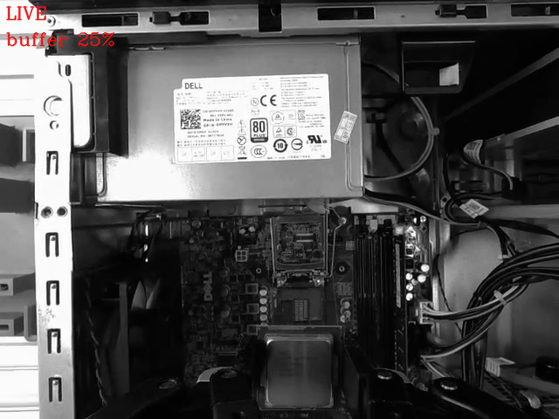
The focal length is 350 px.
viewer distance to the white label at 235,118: 17.2 cm.
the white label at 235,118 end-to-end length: 7.8 cm.
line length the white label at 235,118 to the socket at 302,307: 19.7 cm.
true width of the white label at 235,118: 4.2 cm.
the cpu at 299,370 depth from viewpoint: 14.7 cm.
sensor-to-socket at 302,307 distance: 31.1 cm.
